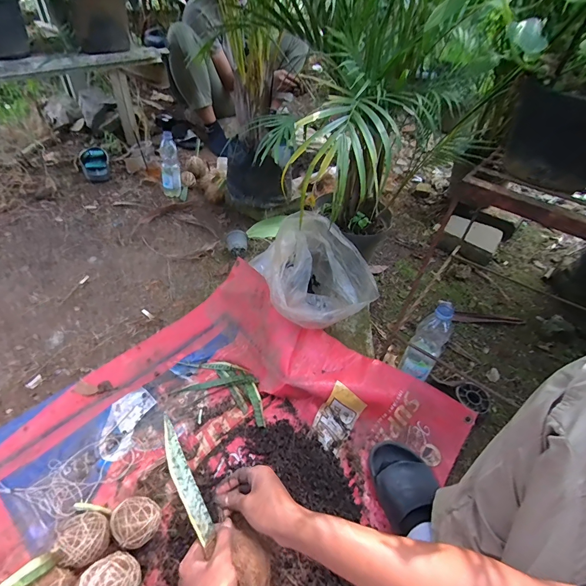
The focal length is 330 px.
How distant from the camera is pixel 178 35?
1.402m

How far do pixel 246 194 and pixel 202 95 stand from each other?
0.724 metres

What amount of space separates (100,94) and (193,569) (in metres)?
2.035

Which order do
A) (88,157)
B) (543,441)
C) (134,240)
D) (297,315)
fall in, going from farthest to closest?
(88,157)
(134,240)
(297,315)
(543,441)

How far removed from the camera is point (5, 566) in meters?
0.497

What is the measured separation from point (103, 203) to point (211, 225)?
1.475ft

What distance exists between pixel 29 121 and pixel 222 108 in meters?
0.901

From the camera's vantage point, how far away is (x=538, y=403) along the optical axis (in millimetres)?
378

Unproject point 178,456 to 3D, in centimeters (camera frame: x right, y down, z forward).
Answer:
(-15.4, 21.9, 44.2)

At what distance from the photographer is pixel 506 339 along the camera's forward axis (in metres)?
0.951

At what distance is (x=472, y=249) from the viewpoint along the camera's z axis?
3.949ft

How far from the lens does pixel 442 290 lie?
1.085 meters

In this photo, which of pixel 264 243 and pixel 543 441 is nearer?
pixel 543 441

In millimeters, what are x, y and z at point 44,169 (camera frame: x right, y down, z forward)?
(-1042, -519, 1382)

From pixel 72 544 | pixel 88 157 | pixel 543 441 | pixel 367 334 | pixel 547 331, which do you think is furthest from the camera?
pixel 88 157

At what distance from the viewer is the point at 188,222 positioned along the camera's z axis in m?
1.213

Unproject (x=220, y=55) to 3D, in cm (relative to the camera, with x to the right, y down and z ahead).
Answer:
(-35.0, -114.1, 158.5)

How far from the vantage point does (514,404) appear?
790mm

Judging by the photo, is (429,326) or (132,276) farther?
(132,276)

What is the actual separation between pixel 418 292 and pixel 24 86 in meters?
1.964

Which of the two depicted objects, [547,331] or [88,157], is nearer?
[547,331]

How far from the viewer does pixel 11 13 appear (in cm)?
92.0

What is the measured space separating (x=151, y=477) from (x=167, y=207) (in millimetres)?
980
